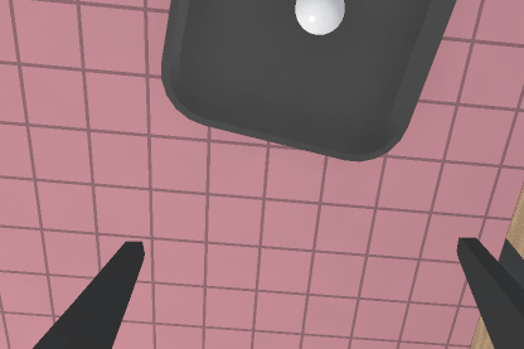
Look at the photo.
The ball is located 269 mm from the end effector's fingertips.
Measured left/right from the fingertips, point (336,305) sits 48 mm to the right.
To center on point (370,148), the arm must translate right.
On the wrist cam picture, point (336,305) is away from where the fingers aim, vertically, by 286 mm down.
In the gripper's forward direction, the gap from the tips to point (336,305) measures 295 mm.
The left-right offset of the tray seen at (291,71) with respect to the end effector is 4 mm to the left.
